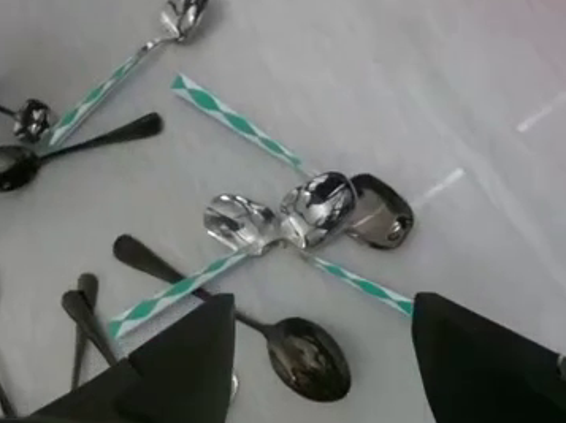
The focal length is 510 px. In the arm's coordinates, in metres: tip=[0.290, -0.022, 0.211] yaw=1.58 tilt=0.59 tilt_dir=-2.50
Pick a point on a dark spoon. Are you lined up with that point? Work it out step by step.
Dark spoon: pixel (305, 350)
Going straight down, the gripper lands at: (422, 292)
Error right in the picture ≈ -0.066 m
Error up in the picture ≈ -0.035 m
Picture right, in the arm's axes = (cos(yaw), sin(yaw)) = (cos(1.58), sin(1.58)) = (-0.009, 1.000)
Picture up, in the arm's axes = (-sin(yaw), cos(yaw)) = (-1.000, -0.009)
Move = error right × picture right + error up × picture up = -0.066 × (-0.009, 1.000) + (-0.035) × (-1.000, -0.009) = (0.036, -0.066) m
New position = tip + move = (0.290, -0.022) + (0.036, -0.066) = (0.326, -0.088) m
Distance to move = √(0.036² + (-0.066)²) = 0.075 m
Lined up (within 0.02 m)? 0.075 ≥ 0.02, so no
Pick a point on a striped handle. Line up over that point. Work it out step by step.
Striped handle: pixel (152, 306)
Going straight down, the gripper lands at: (422, 292)
Error right in the picture ≈ -0.179 m
Error up in the picture ≈ -0.012 m
Picture right, in the arm's axes = (cos(yaw), sin(yaw)) = (cos(1.58), sin(1.58)) = (-0.009, 1.000)
Picture up, in the arm's axes = (-sin(yaw), cos(yaw)) = (-1.000, -0.009)
Move = error right × picture right + error up × picture up = -0.179 × (-0.009, 1.000) + (-0.012) × (-1.000, -0.009) = (0.014, -0.179) m
New position = tip + move = (0.290, -0.022) + (0.014, -0.179) = (0.304, -0.201) m
Distance to move = √(0.014² + (-0.179)²) = 0.180 m
Lined up before the move (within 0.02 m)? 0.180 ≥ 0.02, so no
